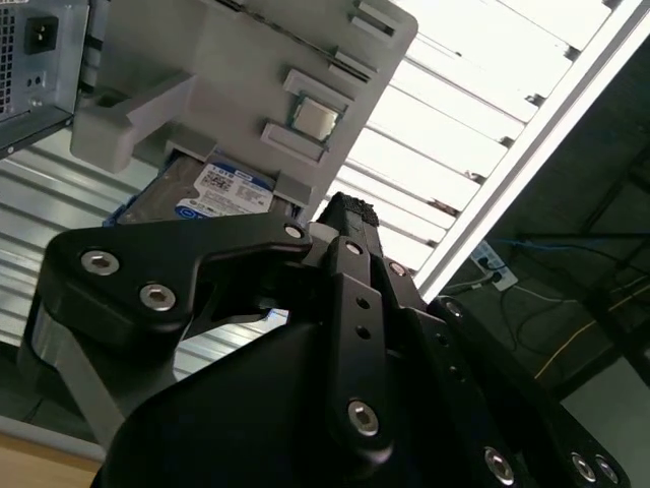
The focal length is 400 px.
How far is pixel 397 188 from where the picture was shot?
15.12 inches

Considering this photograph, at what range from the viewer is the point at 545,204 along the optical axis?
1265mm

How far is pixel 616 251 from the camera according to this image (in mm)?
1338

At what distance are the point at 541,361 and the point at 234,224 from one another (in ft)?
6.131

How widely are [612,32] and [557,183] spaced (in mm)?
1046

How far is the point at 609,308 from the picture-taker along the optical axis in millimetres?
1363

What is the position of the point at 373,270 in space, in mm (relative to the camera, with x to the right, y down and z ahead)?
(16, 9, 128)

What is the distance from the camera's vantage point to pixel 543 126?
34.6 centimetres

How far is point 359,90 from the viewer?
1.075 ft

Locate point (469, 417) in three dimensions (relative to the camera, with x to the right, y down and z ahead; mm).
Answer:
(27, 32, 73)

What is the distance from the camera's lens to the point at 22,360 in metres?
0.082

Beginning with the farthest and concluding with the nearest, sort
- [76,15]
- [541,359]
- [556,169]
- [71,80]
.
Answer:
1. [541,359]
2. [556,169]
3. [71,80]
4. [76,15]

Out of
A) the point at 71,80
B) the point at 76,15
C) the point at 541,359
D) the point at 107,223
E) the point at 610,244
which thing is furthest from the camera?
the point at 541,359

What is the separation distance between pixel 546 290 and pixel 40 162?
5.018ft

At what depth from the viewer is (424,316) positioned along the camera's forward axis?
0.333 feet

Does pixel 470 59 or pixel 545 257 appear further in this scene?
pixel 545 257

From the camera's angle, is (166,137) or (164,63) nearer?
(164,63)

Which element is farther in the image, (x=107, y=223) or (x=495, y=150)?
(x=495, y=150)

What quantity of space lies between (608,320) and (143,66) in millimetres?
1478

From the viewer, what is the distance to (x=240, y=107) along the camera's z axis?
34.0cm

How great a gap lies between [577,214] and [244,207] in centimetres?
129.8

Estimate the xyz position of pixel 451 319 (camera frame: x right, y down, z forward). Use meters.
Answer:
(0.036, 0.022, 0.114)

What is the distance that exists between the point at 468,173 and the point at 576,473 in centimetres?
32.8
